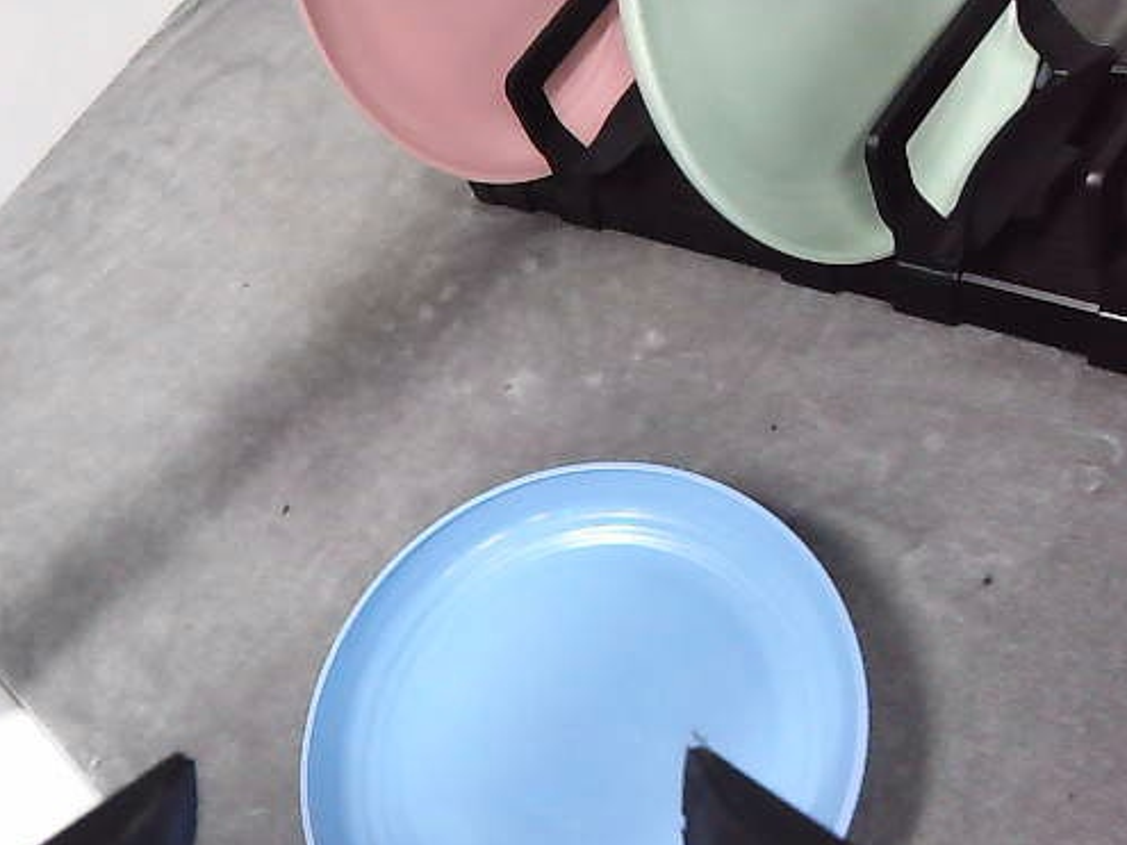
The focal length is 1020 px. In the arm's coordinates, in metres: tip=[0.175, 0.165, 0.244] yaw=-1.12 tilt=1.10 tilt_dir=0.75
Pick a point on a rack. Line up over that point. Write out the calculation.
Rack: at (1037, 258)
Going straight down, the gripper lands: below the image
Error right in the image: about 0.126 m
Error up in the image: about 0.242 m
Image right, in the arm's axes = (cos(yaw), sin(yaw)) = (cos(-1.12), sin(-1.12)) = (0.436, -0.900)
Image up, in the arm's axes = (-sin(yaw), cos(yaw)) = (0.900, 0.436)
Move = error right * image right + error up * image up = 0.126 * (0.436, -0.900) + 0.242 * (0.900, 0.436) = (0.273, -0.008) m
Goal = tip + move = (0.175, 0.165) + (0.273, -0.008) = (0.448, 0.157) m
Distance to move = sqrt(0.273^2 + (-0.008)^2) = 0.273 m
Already lined up (within 0.02 m)? 0.273 >= 0.02, so no
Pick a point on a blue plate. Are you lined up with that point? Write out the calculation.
Blue plate: at (595, 620)
Going straight down, the gripper lands: below the image
Error right in the image: about -0.047 m
Error up in the image: about 0.153 m
Image right, in the arm's axes = (cos(yaw), sin(yaw)) = (cos(-1.12), sin(-1.12)) = (0.436, -0.900)
Image up, in the arm's axes = (-sin(yaw), cos(yaw)) = (0.900, 0.436)
Move = error right * image right + error up * image up = -0.047 * (0.436, -0.900) + 0.153 * (0.900, 0.436) = (0.117, 0.109) m
Goal = tip + move = (0.175, 0.165) + (0.117, 0.109) = (0.292, 0.274) m
Distance to move = sqrt(0.117^2 + 0.109^2) = 0.160 m
Lined up (within 0.02 m)? 0.160 >= 0.02, so no
